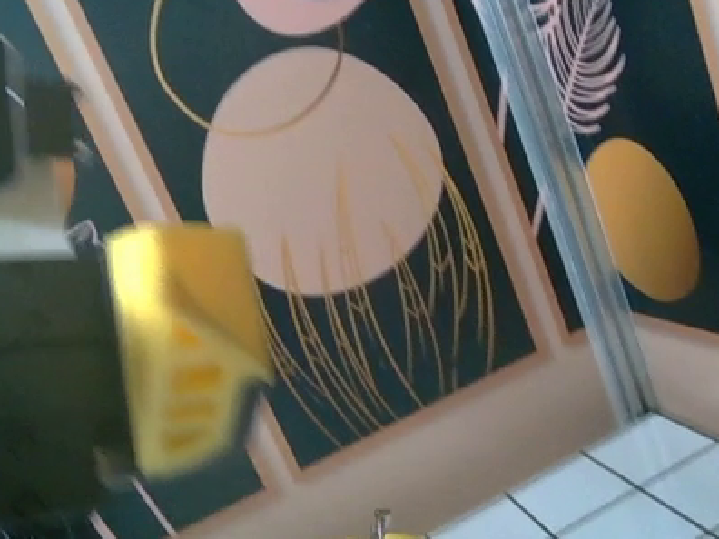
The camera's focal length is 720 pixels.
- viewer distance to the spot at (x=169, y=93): 28 inches.
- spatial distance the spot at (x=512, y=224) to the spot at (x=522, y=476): 12 inches.
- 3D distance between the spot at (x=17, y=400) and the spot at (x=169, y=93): 23 inches.
